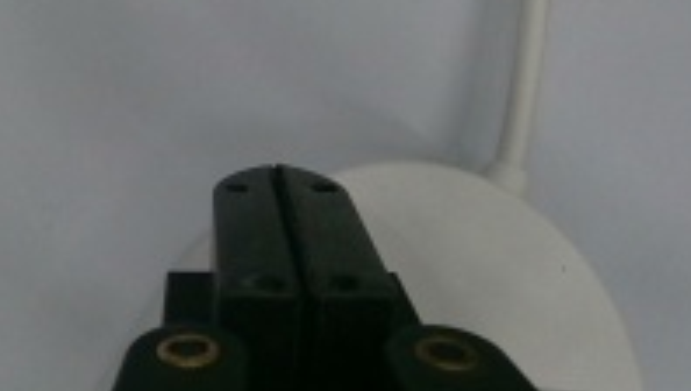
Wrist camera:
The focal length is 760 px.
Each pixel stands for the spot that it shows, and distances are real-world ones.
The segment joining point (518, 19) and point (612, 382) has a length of nine centimetres.
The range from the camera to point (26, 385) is fourteen centimetres.
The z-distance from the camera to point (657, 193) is twenty-two centimetres.
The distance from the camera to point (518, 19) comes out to twenty centimetres.
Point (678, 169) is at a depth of twenty-two centimetres.
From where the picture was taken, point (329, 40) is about eighteen centimetres away.
